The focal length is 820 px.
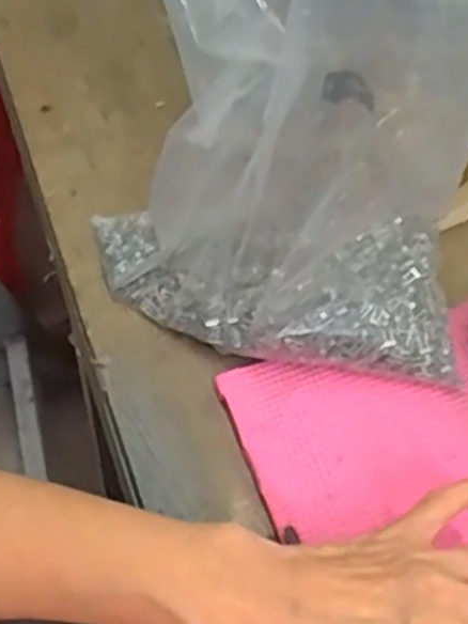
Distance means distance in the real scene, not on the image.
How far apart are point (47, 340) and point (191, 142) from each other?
2.522 feet

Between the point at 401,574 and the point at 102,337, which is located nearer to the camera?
the point at 401,574

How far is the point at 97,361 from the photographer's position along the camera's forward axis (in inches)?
17.59

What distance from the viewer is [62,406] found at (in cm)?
110.8

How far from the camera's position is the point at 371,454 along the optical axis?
42.2 centimetres

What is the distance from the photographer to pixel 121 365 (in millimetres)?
447

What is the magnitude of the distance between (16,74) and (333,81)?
22.1 centimetres

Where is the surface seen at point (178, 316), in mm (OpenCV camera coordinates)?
(-30, 3, 449)

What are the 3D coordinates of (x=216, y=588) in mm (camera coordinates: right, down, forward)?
(-7, 108, 315)

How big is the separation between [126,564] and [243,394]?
13.5cm

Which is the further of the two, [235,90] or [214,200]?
[214,200]

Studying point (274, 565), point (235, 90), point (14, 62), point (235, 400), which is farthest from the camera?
point (14, 62)

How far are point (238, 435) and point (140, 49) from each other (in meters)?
0.294

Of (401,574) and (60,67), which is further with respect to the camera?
(60,67)

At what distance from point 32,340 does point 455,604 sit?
86.9 cm

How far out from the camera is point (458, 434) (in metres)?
0.429

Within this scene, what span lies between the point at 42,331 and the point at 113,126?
62.7cm

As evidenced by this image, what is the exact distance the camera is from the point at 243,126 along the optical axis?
0.393 metres

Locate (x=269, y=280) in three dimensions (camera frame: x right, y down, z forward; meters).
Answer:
(0.019, -0.016, 0.431)

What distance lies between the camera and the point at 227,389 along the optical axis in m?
0.431

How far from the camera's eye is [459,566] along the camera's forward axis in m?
0.342

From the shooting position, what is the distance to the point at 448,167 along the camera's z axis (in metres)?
0.428

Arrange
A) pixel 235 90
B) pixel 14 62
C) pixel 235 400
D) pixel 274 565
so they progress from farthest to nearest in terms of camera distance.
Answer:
pixel 14 62, pixel 235 400, pixel 235 90, pixel 274 565
